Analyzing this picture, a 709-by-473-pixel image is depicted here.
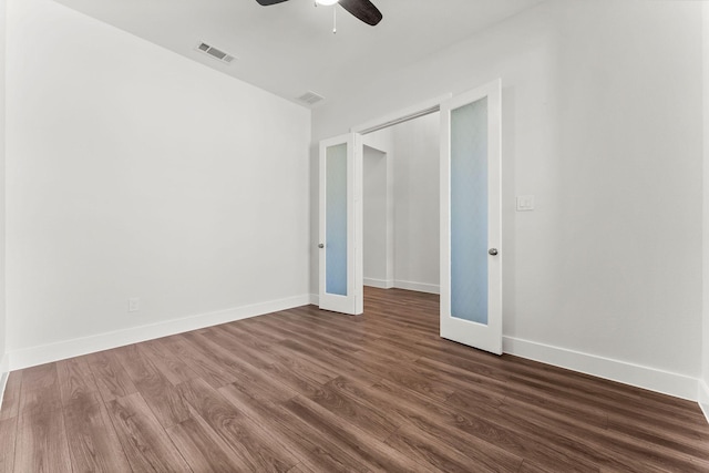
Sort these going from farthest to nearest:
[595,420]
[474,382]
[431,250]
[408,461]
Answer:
[431,250], [474,382], [595,420], [408,461]

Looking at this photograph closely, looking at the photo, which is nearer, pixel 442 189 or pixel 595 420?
pixel 595 420

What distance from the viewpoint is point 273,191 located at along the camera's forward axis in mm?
4133

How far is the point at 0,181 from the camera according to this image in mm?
2160

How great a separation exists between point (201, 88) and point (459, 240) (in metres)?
3.37

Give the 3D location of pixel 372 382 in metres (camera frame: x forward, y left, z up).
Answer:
(2.06, -0.13, -1.03)

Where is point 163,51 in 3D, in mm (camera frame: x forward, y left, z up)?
(3109, 2030, 1965)

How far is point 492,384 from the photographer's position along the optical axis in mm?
2023

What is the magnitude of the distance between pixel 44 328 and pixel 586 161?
4.57 meters

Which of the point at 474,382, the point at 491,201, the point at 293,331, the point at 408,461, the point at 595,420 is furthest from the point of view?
the point at 293,331

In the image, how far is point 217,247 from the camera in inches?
140

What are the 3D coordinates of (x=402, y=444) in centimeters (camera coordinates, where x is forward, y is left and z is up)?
(144, -24, -103)

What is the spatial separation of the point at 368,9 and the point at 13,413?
3437 mm

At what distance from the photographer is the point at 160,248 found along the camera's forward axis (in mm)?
3084

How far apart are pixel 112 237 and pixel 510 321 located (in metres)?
3.77

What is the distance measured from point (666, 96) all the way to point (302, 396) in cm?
310

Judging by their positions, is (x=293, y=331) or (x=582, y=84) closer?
(x=582, y=84)

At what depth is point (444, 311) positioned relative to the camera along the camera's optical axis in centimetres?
295

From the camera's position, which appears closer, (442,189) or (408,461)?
(408,461)

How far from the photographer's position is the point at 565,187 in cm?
236

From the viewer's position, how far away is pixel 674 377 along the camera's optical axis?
189 cm

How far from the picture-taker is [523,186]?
257cm

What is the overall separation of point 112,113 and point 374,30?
264 centimetres
